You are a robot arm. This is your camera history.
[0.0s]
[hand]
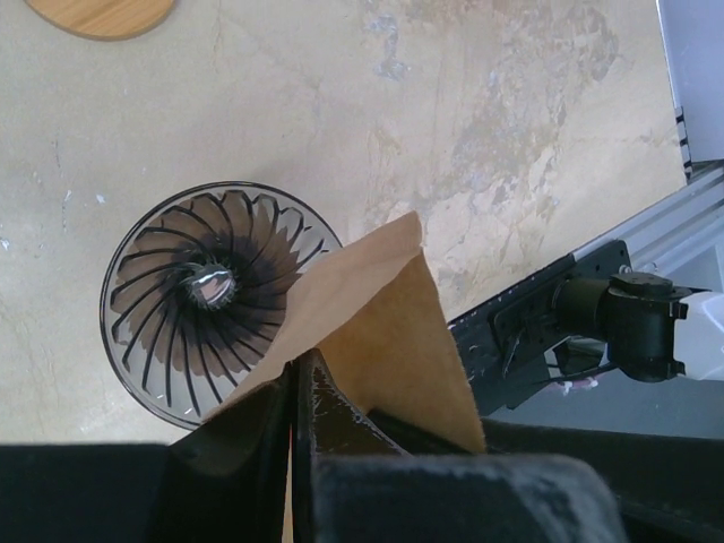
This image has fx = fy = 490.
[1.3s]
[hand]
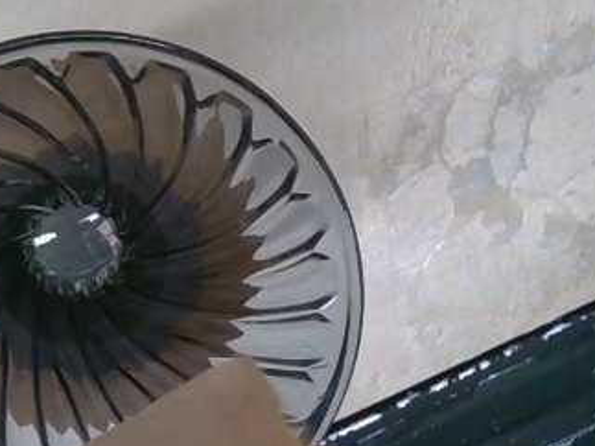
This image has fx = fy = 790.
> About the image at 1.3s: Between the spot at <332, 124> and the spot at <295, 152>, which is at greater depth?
The spot at <332, 124>.
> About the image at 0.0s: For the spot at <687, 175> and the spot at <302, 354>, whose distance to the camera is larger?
The spot at <687, 175>.
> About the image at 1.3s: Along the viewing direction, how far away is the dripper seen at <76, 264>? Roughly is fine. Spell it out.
Eight inches.
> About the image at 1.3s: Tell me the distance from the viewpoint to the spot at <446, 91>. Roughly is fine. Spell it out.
Fifteen inches.
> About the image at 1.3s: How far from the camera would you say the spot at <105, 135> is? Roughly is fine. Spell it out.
Seven inches.
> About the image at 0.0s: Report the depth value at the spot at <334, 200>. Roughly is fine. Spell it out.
Seventeen inches.
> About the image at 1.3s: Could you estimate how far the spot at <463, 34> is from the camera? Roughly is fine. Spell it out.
Fifteen inches.
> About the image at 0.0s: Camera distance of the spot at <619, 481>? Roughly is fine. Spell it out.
Three inches.
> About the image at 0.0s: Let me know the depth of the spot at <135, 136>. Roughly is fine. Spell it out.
Fourteen inches.
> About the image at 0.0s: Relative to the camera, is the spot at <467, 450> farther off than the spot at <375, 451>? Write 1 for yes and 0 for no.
1
